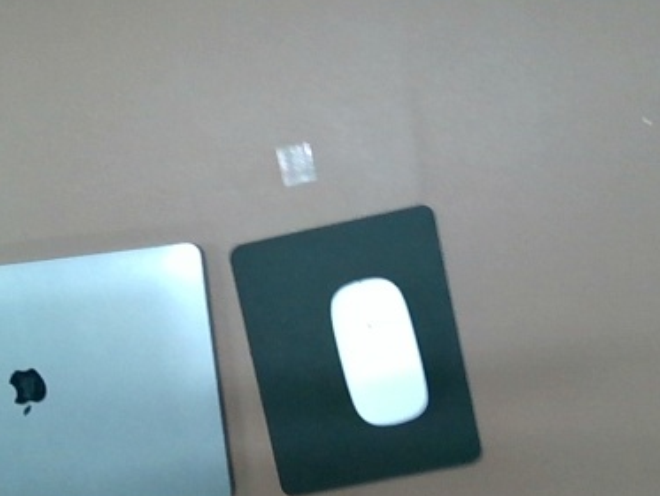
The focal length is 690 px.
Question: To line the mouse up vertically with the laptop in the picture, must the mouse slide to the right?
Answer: no

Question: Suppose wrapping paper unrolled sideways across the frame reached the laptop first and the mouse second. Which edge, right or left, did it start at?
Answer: left

